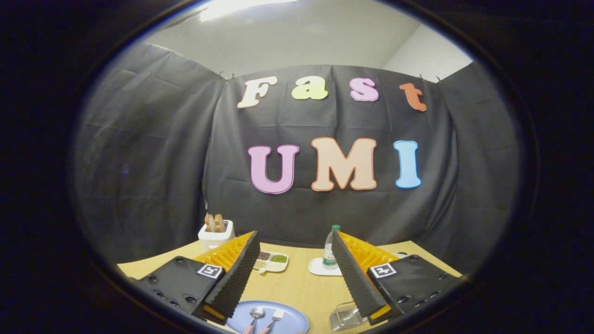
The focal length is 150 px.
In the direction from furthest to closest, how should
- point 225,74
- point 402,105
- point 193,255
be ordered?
point 225,74
point 402,105
point 193,255

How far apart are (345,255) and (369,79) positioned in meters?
1.146

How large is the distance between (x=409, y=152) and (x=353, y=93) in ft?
1.757

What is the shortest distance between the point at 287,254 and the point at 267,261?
11.9 cm

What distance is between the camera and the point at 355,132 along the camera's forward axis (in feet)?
2.515

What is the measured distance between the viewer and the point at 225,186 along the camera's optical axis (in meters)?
0.834

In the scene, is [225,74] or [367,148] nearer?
[367,148]

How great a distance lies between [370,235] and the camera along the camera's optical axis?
2.253ft

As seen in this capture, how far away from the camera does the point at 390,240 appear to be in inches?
25.73

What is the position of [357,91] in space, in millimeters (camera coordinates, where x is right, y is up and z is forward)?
(365, 596, 789)

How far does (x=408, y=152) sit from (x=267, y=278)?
0.950 meters

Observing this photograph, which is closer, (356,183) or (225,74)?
(356,183)

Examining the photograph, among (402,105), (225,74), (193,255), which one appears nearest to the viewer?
(193,255)

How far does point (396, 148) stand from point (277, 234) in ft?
2.794

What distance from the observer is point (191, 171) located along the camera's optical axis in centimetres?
78.2

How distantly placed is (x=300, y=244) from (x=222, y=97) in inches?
49.85

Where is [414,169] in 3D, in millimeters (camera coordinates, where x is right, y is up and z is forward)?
(633, 25, 673)

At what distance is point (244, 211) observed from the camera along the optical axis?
80.4cm

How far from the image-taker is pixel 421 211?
63.2cm

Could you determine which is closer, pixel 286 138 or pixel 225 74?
pixel 286 138

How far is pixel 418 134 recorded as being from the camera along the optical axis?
680 millimetres

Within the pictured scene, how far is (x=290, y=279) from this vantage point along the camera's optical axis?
16.00 inches

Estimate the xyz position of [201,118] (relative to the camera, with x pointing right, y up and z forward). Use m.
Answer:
(-0.682, 0.437, 0.825)
